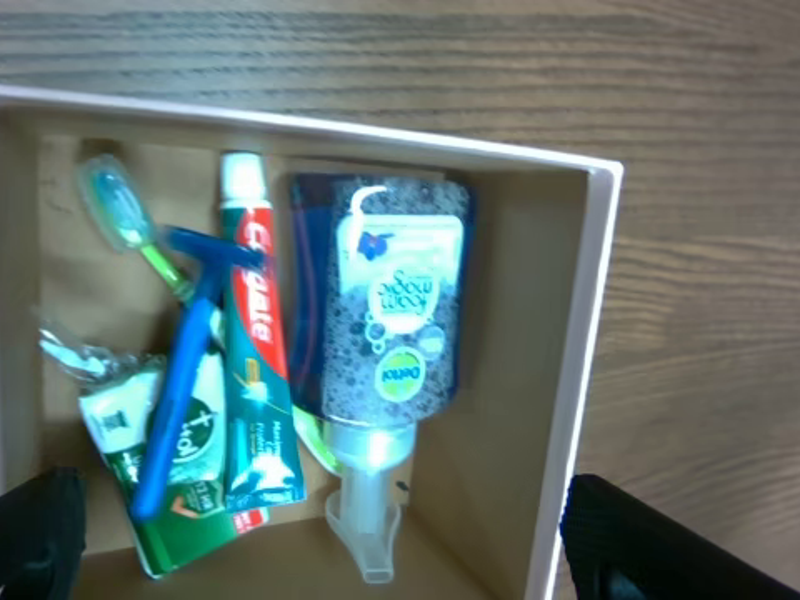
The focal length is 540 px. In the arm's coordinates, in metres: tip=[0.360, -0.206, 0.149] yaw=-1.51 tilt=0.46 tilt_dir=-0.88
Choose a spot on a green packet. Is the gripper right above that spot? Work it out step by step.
Green packet: pixel (195, 525)
Spot straight below the gripper: (202, 328)
Gap right in the image: about -0.006 m
Gap up in the image: about -0.086 m
Image right, in the arm's axes = (cos(yaw), sin(yaw)) = (cos(-1.51), sin(-1.51)) = (0.061, -0.998)
Image up, in the arm's axes = (-sin(yaw), cos(yaw)) = (0.998, 0.061)
Move = gap right * image right + gap up * image up = -0.006 * (0.061, -0.998) + (-0.086) * (0.998, 0.061) = (-0.086, 0.001) m
New position = tip + move = (0.360, -0.206) + (-0.086, 0.001) = (0.274, -0.205) m
Distance to move = sqrt((-0.086)^2 + 0.001^2) = 0.086 m
Lined up (within 0.02 m)? 0.086 >= 0.02, so no
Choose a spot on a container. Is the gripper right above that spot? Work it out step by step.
Container: pixel (484, 477)
Spot straight below the gripper: (202, 328)
Gap right in the image: about 0.119 m
Gap up in the image: about -0.073 m
Image right, in the arm's axes = (cos(yaw), sin(yaw)) = (cos(-1.51), sin(-1.51)) = (0.061, -0.998)
Image up, in the arm's axes = (-sin(yaw), cos(yaw)) = (0.998, 0.061)
Move = gap right * image right + gap up * image up = 0.119 * (0.061, -0.998) + (-0.073) * (0.998, 0.061) = (-0.066, -0.123) m
New position = tip + move = (0.360, -0.206) + (-0.066, -0.123) = (0.294, -0.329) m
Distance to move = sqrt((-0.066)^2 + (-0.123)^2) = 0.140 m
Lined up (within 0.02 m)? 0.140 >= 0.02, so no
